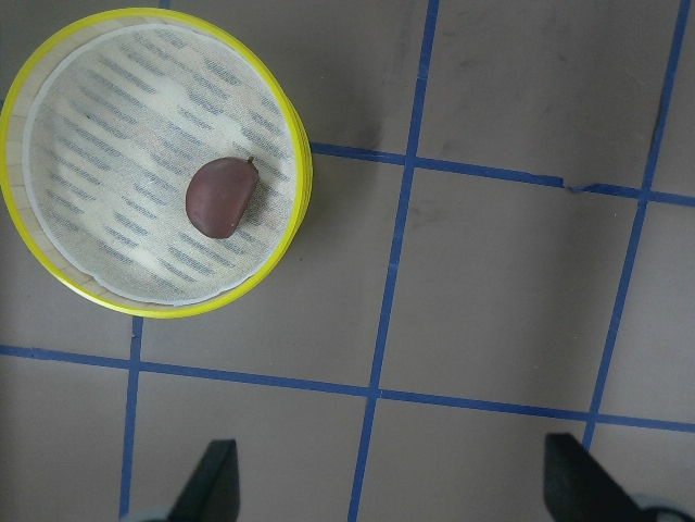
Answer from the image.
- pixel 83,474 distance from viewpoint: 20.8 in
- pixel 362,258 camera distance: 19.7 in
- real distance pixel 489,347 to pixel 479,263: 3.5 in
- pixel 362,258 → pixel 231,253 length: 5.7 in
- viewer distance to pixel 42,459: 20.6 in
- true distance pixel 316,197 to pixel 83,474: 15.0 in
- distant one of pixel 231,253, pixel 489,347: pixel 489,347
